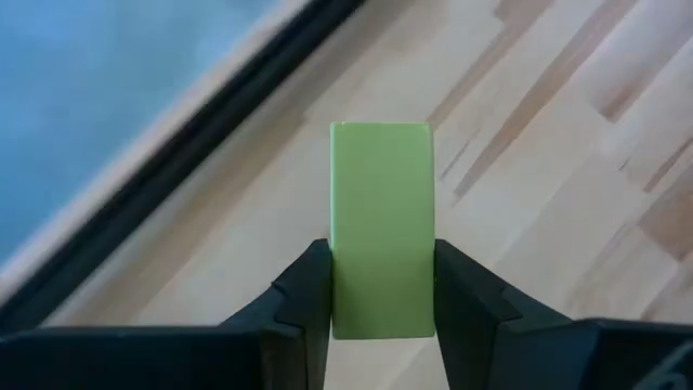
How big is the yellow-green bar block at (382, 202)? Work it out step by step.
Real size ≈ 5.9 cm
Endpoints: (382, 124), (382, 338)
Apparent size = 338 − 124 = 214 px
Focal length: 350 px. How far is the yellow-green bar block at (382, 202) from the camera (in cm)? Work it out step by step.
Depth = focal length × real size / apparent size = 350 × 5.9 / 214 = 9.6 cm
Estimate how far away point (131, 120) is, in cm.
23.4
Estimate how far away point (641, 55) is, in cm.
24.3
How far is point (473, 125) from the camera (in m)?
0.235
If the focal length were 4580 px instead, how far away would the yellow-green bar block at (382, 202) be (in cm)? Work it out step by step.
Depth = focal length × real size / apparent size = 4580 × 5.9 / 214 = 126.3 cm
